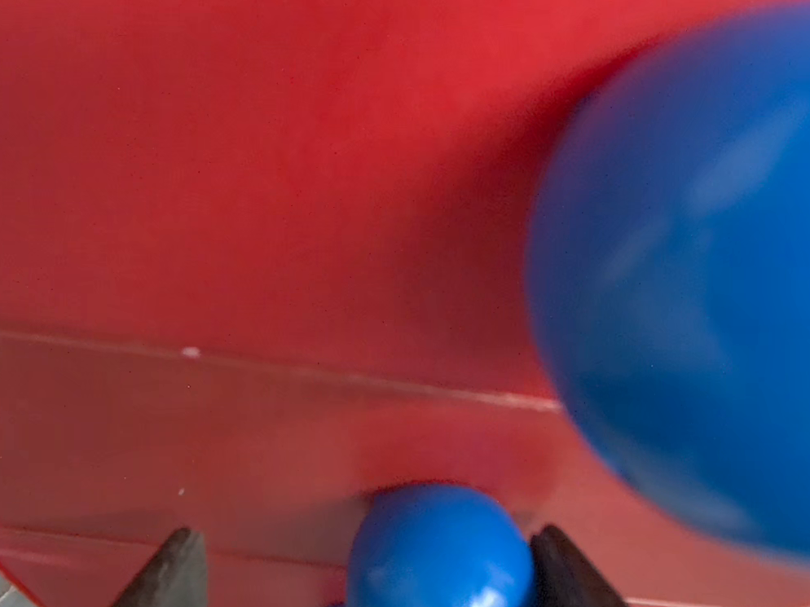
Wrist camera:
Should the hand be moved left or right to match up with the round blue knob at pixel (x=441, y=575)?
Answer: right
